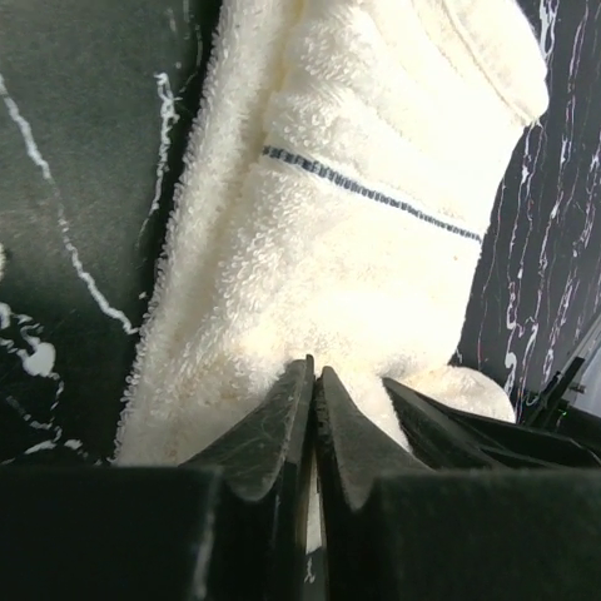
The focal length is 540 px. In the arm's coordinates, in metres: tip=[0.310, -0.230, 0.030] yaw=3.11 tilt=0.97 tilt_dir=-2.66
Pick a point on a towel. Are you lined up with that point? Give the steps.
Towel: pixel (373, 97)
Spot straight below the gripper: (266, 354)
Error right in the image ~ 0.031 m
Error up in the image ~ 0.070 m
Image right, in the arm's axes = (cos(yaw), sin(yaw)) = (cos(3.11), sin(3.11)) = (-1.000, 0.032)
Image up, in the arm's axes = (-sin(yaw), cos(yaw)) = (-0.032, -1.000)
Move = error right * image right + error up * image up = 0.031 * (-1.000, 0.032) + 0.070 * (-0.032, -1.000) = (-0.033, -0.069) m
Target = tip + move = (0.310, -0.230) + (-0.033, -0.069) = (0.277, -0.299) m
Length of the move = sqrt((-0.033)**2 + (-0.069)**2) = 0.076 m
Lined up (within 0.02 m)? 0.076 >= 0.02, so no
